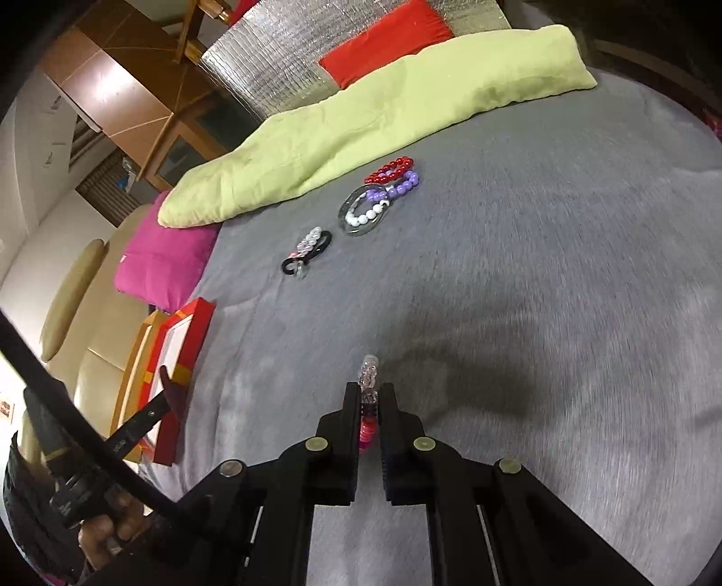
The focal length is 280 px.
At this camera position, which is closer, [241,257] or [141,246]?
[241,257]

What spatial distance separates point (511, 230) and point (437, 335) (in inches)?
3.61

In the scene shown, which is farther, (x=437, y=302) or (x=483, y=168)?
(x=483, y=168)

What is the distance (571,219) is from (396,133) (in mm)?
279

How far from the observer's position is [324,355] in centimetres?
20.5

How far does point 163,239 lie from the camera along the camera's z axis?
537 mm

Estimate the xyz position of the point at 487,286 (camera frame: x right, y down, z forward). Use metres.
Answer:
(0.074, -0.019, 0.156)

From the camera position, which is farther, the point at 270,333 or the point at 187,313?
the point at 187,313

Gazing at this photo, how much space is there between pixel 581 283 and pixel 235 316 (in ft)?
1.207

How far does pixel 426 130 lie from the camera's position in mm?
303

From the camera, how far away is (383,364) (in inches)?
6.72

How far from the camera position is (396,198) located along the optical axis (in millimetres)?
260

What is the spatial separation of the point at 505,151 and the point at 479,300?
176mm

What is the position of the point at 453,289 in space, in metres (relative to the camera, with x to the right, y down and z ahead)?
(0.056, -0.017, 0.169)

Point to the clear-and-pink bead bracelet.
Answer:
(370, 383)

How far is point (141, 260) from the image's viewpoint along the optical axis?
539 mm

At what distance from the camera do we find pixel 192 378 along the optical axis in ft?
1.080

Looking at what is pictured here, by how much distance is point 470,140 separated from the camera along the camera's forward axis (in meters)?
0.250
